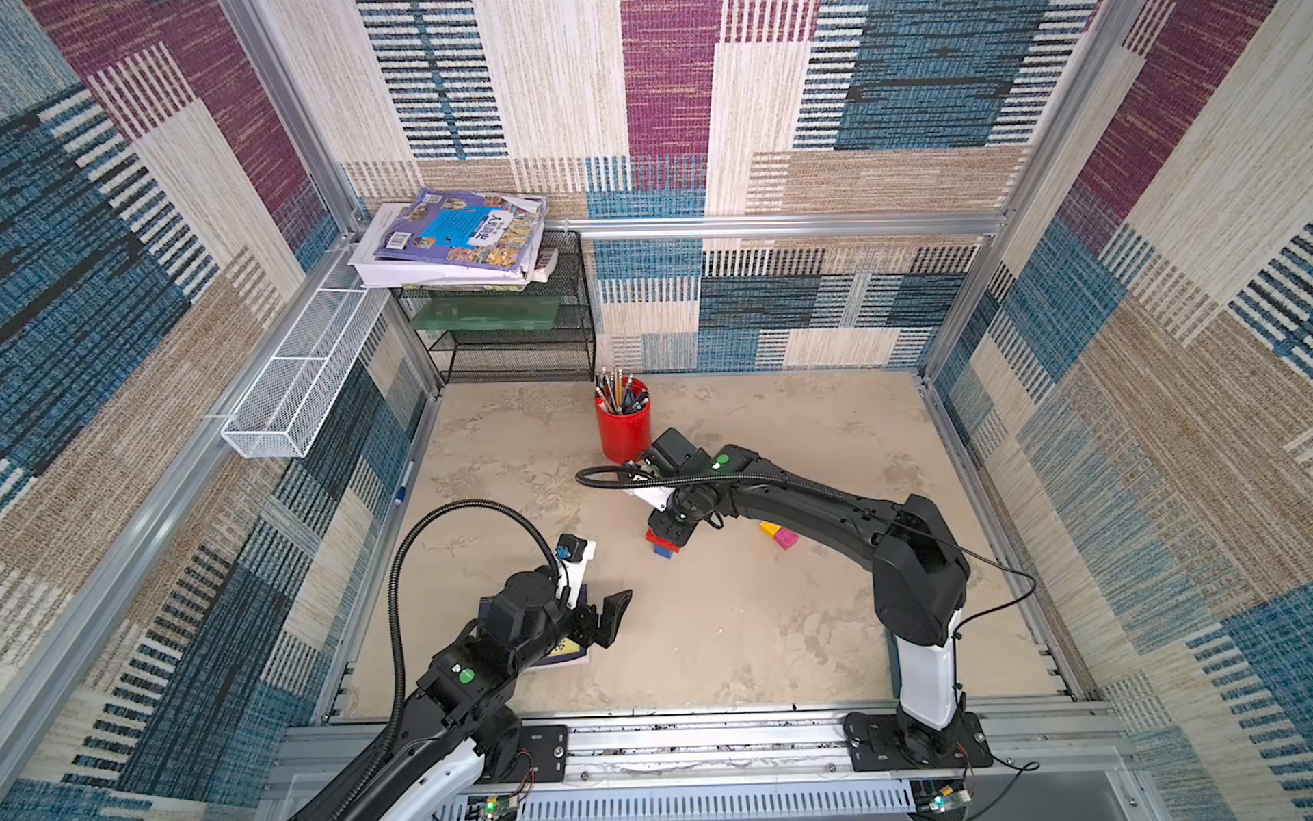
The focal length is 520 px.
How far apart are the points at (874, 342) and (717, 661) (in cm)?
80.6
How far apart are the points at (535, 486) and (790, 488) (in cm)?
61.7
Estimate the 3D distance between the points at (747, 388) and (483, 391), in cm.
62.4
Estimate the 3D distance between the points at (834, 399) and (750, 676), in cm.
65.0
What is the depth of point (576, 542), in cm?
67.7
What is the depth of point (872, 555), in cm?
49.2
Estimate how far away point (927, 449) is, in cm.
110.6
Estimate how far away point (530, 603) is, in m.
0.586
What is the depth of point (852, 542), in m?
0.522
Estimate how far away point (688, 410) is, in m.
1.172
